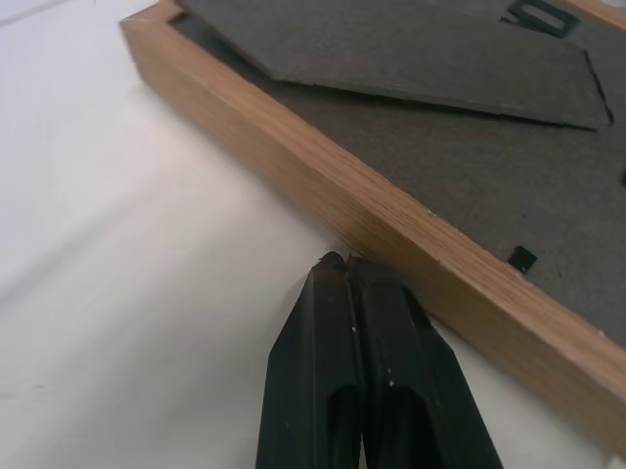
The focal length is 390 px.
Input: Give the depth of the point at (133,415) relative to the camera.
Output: 3.5 inches or so.
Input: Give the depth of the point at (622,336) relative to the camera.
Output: 3.3 inches or so.
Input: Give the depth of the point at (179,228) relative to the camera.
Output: 4.3 inches or so.
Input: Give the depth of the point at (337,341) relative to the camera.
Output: 2.5 inches or so.
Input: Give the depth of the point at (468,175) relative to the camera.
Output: 3.9 inches or so.
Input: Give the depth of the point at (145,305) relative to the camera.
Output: 3.9 inches or so.
